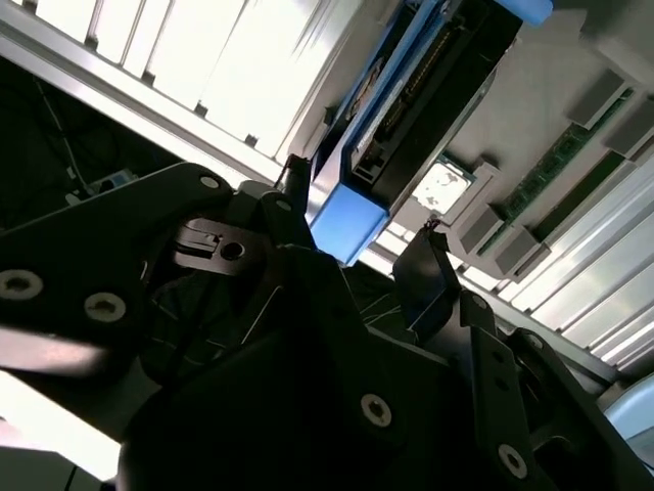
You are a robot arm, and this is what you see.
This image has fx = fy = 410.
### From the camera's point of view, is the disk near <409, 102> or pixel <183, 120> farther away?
pixel <183, 120>

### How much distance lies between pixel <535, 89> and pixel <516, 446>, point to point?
25.1cm

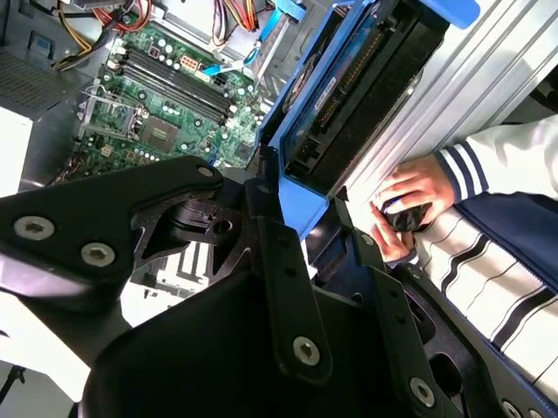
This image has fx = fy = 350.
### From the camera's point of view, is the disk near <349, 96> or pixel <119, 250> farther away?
the disk near <349, 96>

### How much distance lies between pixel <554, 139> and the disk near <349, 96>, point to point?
46.4cm

